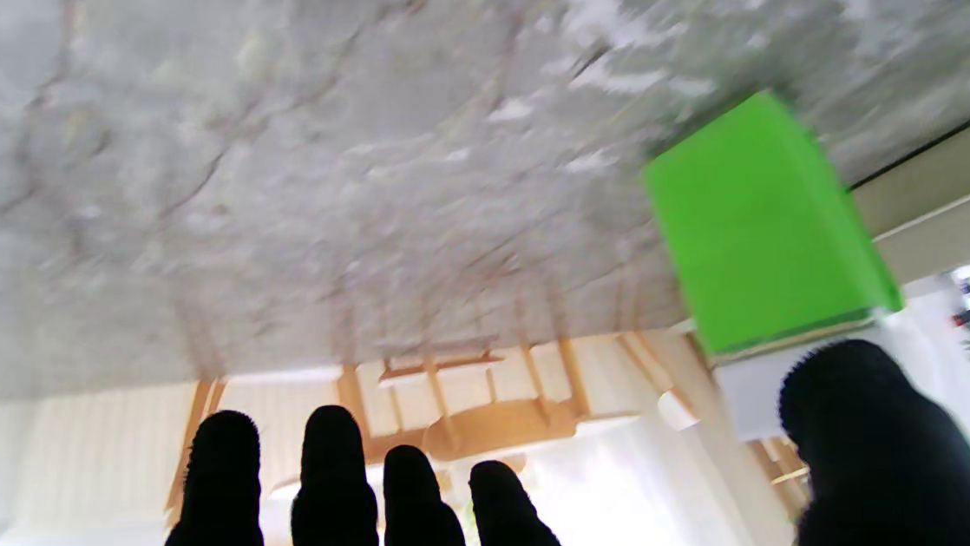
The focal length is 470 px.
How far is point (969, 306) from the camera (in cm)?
87.7
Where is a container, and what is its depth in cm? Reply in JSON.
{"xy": [764, 225], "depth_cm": 18.0}
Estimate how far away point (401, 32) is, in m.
0.139
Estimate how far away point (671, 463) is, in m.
0.549
